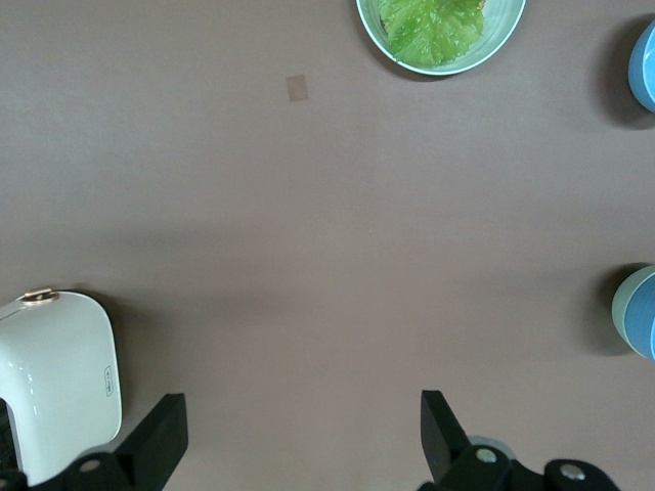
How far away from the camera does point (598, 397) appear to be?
0.588m

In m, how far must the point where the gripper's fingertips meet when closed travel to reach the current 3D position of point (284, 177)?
0.382

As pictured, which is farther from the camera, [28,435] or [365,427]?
[365,427]

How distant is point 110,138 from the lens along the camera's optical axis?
0.494 meters

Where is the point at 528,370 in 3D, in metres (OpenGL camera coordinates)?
(0.290, -0.177, -0.576)

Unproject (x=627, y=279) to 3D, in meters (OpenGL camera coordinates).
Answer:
(0.397, -0.040, -0.525)

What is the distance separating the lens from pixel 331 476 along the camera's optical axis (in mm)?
610

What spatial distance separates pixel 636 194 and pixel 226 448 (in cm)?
68.1

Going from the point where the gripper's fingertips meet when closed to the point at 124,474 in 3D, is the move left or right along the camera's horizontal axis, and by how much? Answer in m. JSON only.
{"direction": "left", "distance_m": 0.043}

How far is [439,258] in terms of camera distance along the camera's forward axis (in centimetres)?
53.7

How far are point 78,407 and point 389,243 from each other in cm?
42.9

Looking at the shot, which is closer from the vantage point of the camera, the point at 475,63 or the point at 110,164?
the point at 475,63

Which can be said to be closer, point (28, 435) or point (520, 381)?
point (28, 435)

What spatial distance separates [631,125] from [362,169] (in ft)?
1.144

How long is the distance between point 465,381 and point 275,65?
0.502 metres

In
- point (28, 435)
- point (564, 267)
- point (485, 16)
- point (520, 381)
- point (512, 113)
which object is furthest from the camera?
point (520, 381)

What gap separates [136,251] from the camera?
52.6 cm

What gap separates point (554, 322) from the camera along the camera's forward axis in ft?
1.839

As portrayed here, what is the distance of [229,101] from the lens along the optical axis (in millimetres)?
488

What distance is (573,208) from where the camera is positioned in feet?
1.723

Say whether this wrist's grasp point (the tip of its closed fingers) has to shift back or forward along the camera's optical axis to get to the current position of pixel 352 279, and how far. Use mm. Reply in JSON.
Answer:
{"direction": "forward", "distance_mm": 377}

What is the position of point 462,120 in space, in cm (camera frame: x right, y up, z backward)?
(16.6, 16.4, -49.8)

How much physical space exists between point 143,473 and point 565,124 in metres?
0.570

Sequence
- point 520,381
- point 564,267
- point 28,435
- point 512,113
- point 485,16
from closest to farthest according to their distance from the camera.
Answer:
point 28,435, point 485,16, point 512,113, point 564,267, point 520,381

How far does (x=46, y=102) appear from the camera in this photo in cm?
48.4

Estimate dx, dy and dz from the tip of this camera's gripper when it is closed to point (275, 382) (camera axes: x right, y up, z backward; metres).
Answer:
(-0.069, -0.129, -0.409)

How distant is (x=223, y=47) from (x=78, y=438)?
0.498 m
